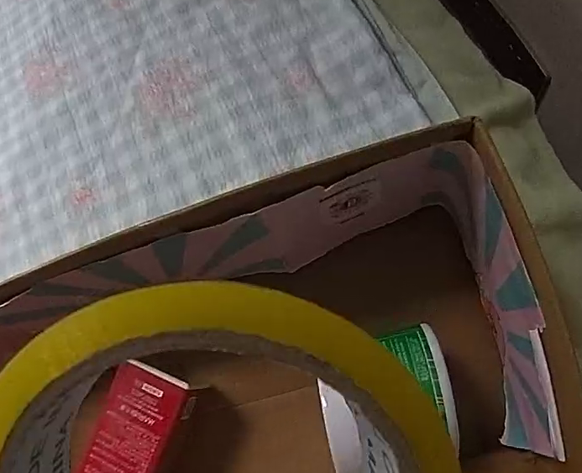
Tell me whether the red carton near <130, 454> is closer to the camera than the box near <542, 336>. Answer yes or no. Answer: No
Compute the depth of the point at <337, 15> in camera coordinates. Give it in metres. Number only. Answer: 0.326
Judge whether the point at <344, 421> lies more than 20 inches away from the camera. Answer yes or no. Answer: No
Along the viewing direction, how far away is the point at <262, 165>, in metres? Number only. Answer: 0.313
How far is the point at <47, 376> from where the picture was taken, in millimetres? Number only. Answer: 77
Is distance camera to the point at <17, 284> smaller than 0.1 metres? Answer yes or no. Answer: No
